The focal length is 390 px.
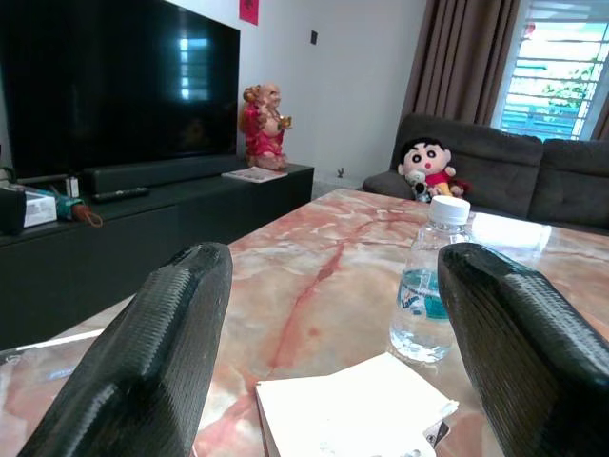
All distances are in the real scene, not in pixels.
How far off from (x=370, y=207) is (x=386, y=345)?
491mm

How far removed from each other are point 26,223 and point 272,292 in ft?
2.58

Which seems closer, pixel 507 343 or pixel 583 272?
pixel 507 343

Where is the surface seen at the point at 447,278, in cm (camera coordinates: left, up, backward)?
(-3.4, -1.2, -9.5)

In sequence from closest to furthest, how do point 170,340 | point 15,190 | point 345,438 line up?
point 170,340, point 345,438, point 15,190

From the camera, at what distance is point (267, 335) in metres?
0.33

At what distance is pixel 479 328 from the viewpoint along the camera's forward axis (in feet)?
0.26

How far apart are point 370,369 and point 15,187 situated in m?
1.08

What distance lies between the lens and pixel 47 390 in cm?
24.0

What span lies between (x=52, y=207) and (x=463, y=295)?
42.77 inches

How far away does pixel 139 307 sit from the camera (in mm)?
66

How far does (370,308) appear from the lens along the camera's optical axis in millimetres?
397

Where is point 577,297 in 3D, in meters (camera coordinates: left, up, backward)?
(-0.330, -0.086, -0.474)

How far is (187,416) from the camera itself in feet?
0.23

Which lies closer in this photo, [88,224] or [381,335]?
[381,335]

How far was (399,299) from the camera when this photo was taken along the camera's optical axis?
1.056 feet

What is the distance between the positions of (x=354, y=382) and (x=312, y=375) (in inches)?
1.43

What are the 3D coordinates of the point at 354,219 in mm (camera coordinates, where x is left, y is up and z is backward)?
(-83, 15, -706)

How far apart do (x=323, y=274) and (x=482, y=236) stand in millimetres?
370

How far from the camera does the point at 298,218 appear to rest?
67.6 cm

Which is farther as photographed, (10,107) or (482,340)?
(10,107)

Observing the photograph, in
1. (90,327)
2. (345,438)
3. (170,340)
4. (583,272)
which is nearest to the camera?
(170,340)

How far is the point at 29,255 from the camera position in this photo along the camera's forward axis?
2.854ft
